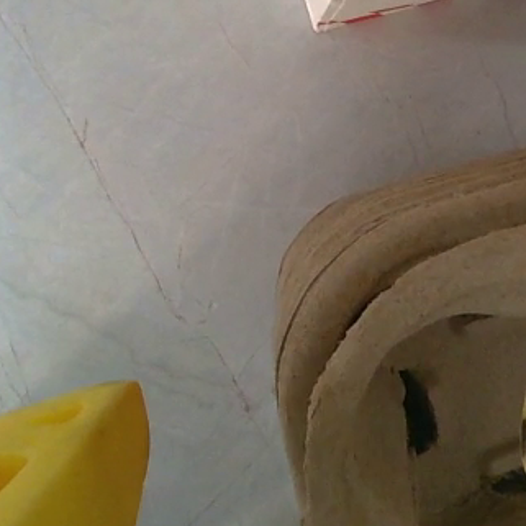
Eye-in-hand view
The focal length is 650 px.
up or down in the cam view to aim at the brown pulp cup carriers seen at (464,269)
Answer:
up
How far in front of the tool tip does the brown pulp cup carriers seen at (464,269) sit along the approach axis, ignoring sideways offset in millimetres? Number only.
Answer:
14
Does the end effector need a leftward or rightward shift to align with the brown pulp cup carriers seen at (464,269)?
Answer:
right
